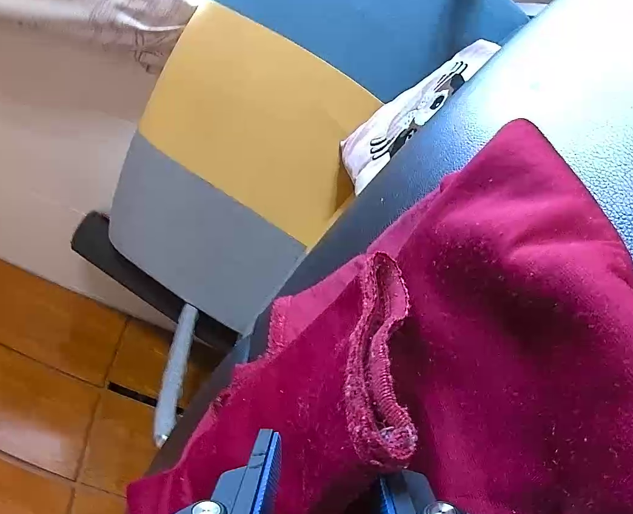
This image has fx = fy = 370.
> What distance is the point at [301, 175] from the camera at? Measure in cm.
81.4 centimeters.
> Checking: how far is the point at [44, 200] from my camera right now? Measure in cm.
111.8 centimeters.
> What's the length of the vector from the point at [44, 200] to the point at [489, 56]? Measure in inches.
55.6 inches.
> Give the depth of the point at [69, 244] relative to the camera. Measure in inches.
48.9 inches.
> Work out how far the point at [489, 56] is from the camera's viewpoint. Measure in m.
0.493 meters.
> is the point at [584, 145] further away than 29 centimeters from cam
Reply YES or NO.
NO.
